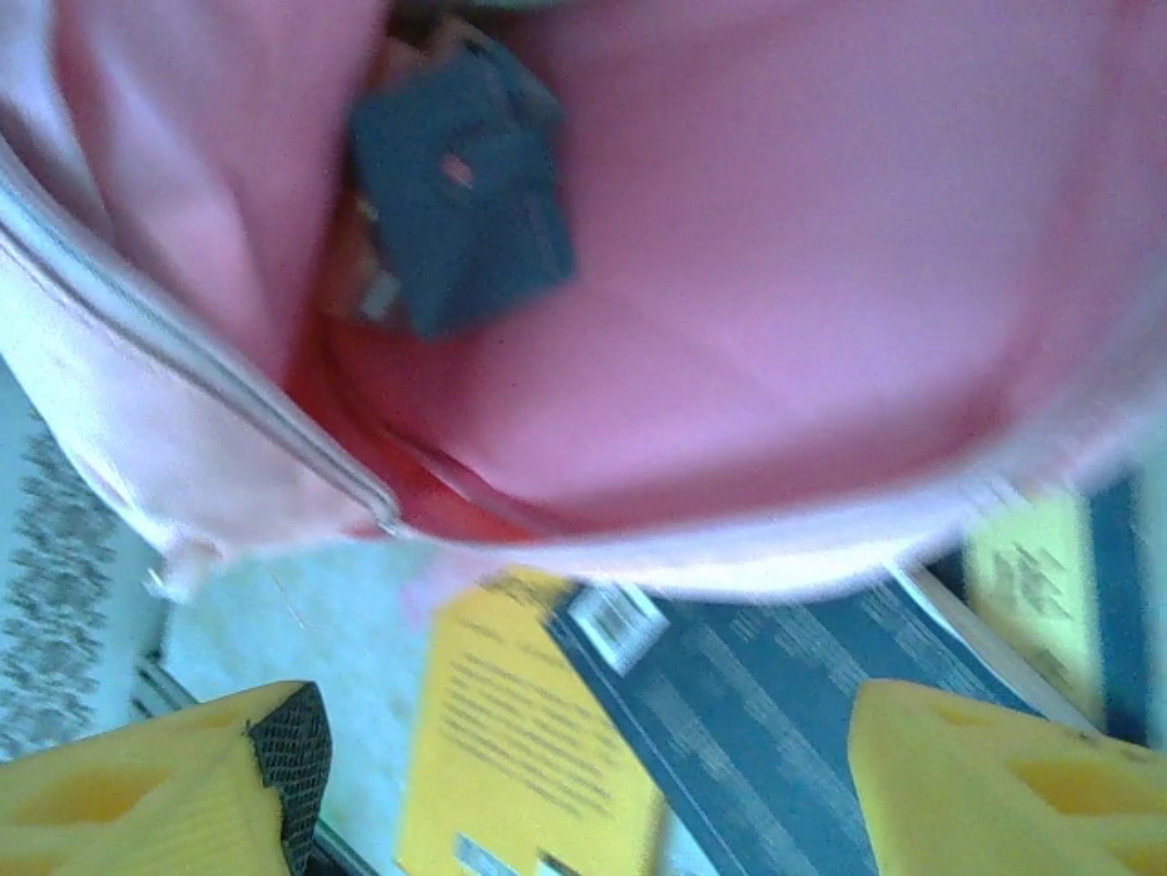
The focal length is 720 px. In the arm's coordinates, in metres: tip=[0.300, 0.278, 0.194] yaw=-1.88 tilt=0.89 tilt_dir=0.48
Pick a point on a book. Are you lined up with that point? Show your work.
Book: at (529, 785)
Going straight down, the gripper lands at: (934, 614)
Gap right in the image ≈ -0.178 m
Gap up in the image ≈ -0.088 m
Image right, in the arm's axes = (cos(yaw), sin(yaw)) = (cos(-1.88), sin(-1.88)) = (-0.304, -0.953)
Image up, in the arm's axes = (-sin(yaw), cos(yaw)) = (0.953, -0.304)
Move = gap right × image right + gap up × image up = -0.178 × (-0.304, -0.953) + (-0.088) × (0.953, -0.304) = (-0.030, 0.196) m
New position = tip + move = (0.300, 0.278) + (-0.030, 0.196) = (0.270, 0.474) m
Length of the move = √((-0.030)² + 0.196²) = 0.198 m
Lined up (within 0.02 m)? 0.198 ≥ 0.02, so no
